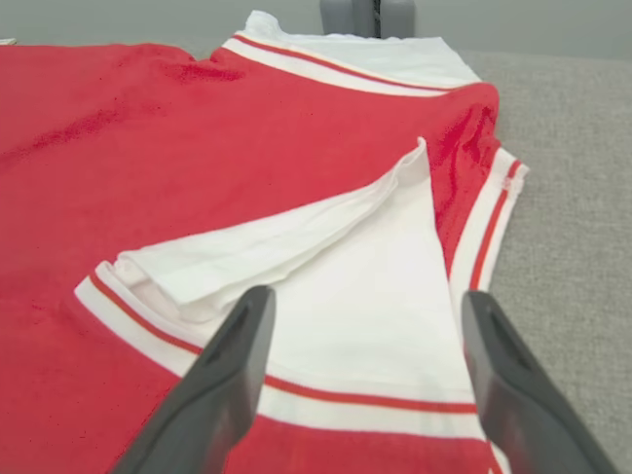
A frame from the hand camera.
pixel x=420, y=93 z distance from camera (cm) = 25.3
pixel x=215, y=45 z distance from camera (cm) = 33.1
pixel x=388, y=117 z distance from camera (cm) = 24.2
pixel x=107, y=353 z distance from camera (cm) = 18.2
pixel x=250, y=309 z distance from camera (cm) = 9.7
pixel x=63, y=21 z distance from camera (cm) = 69.4
